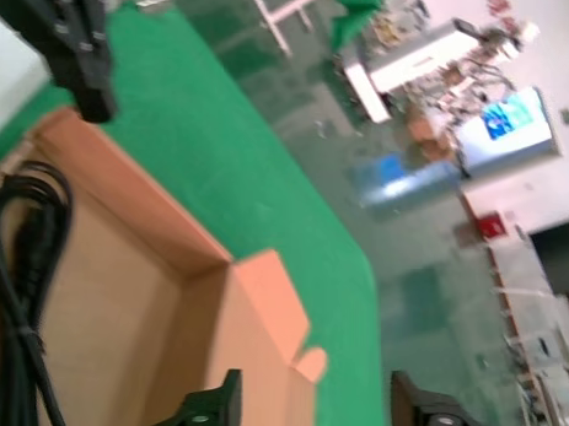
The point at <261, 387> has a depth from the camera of 1.4 feet.
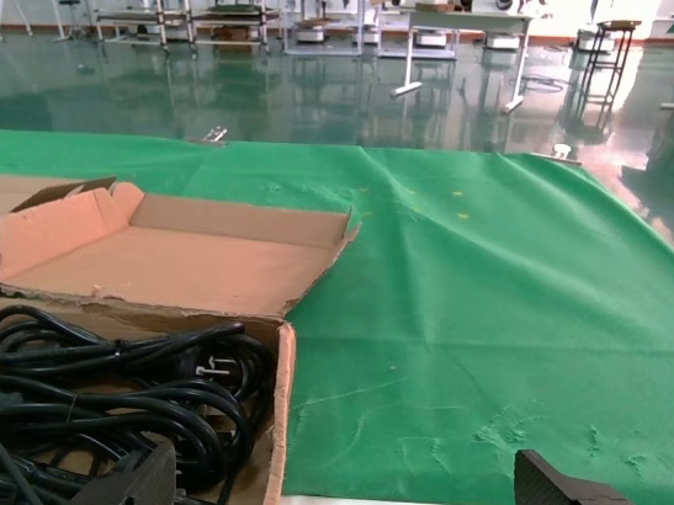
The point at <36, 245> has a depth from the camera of 1.3 feet.
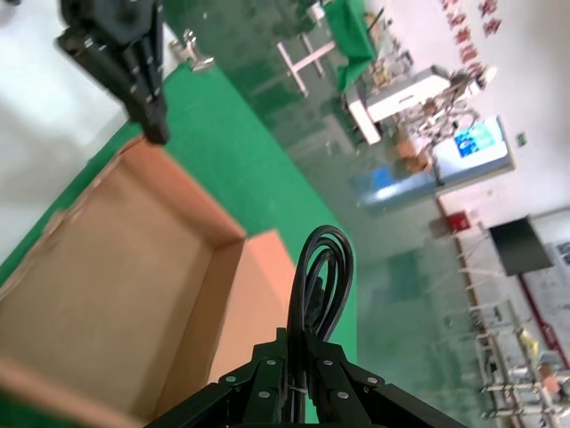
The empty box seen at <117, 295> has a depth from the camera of 1.1 feet.
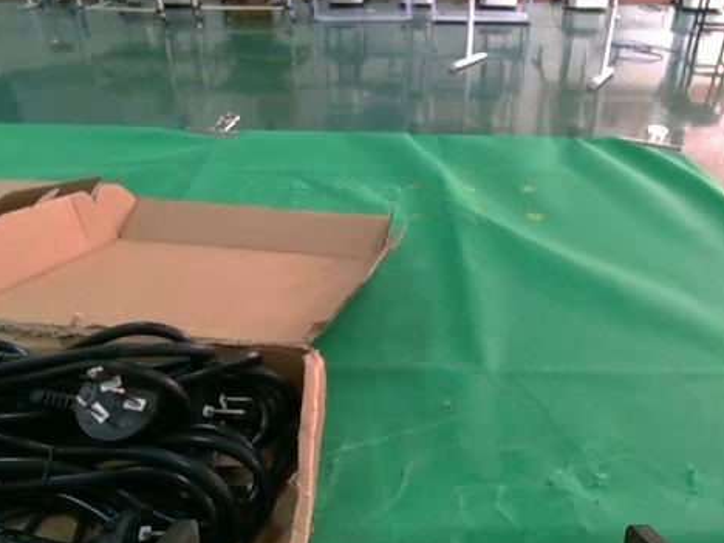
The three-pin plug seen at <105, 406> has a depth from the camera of 0.9 feet.
